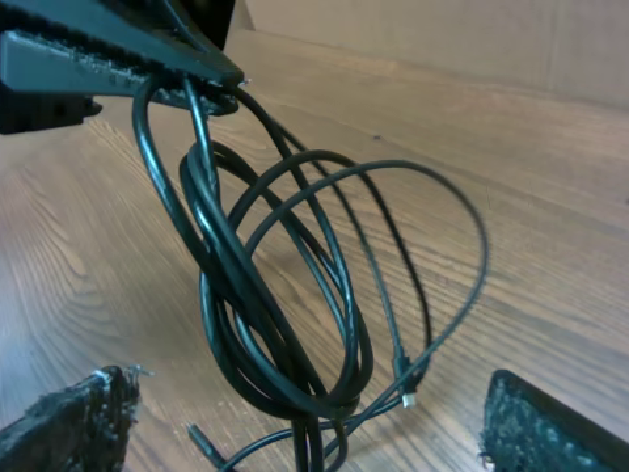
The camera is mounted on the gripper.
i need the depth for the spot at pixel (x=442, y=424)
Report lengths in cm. The depth is 28.9 cm.
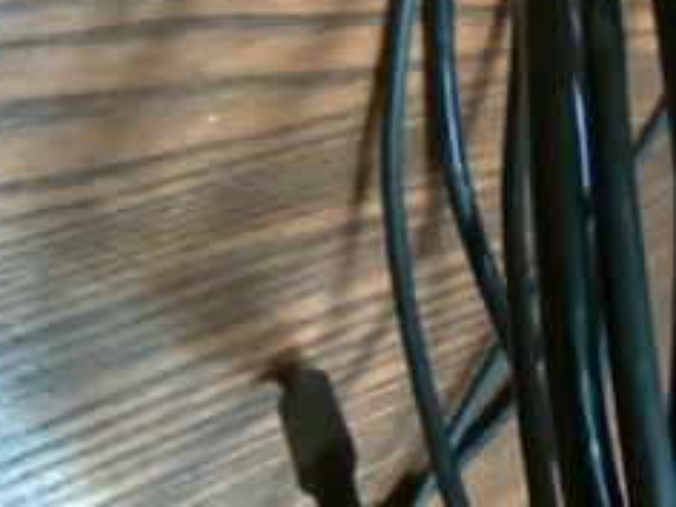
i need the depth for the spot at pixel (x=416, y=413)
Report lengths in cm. The depth is 20.5 cm.
